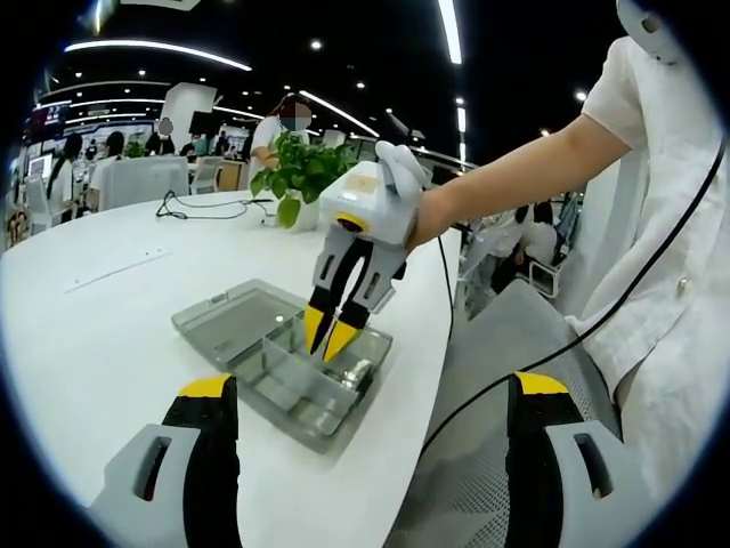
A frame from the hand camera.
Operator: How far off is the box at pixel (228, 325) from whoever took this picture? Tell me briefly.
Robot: The camera is 250 millimetres from the box at pixel (228, 325).
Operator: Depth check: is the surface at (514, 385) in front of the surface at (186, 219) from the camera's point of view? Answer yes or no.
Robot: yes
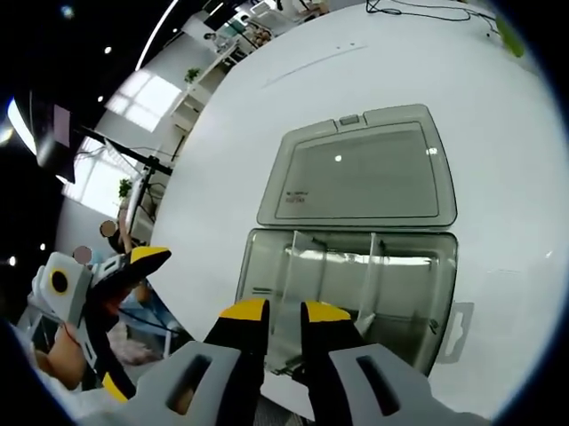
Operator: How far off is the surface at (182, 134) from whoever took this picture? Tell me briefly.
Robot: The camera is 4079 millimetres from the surface at (182, 134).
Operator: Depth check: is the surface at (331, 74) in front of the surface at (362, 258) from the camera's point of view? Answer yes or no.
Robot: no
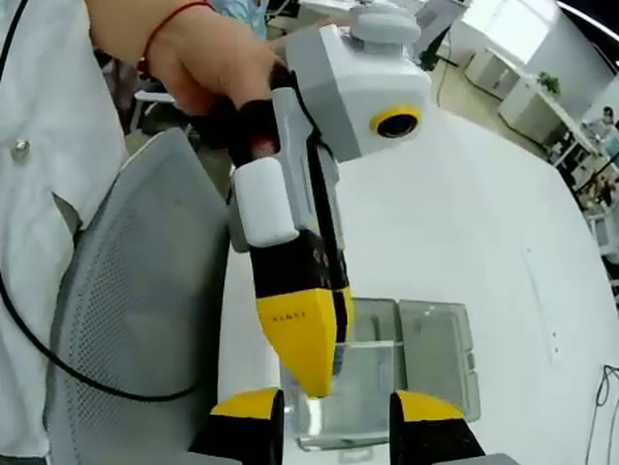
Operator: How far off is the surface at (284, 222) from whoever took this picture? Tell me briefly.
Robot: The camera is 104 millimetres from the surface at (284, 222).
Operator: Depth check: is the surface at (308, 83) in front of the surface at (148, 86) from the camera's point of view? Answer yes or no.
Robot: yes
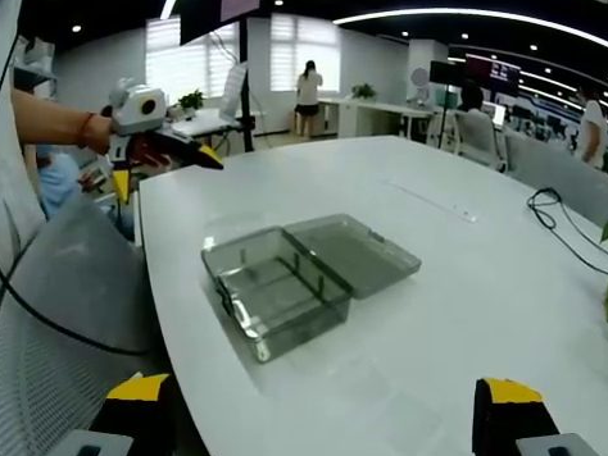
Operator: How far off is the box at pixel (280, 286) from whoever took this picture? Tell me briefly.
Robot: The camera is 330 millimetres from the box at pixel (280, 286).
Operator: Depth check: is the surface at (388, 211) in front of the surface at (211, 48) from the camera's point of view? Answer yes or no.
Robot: yes
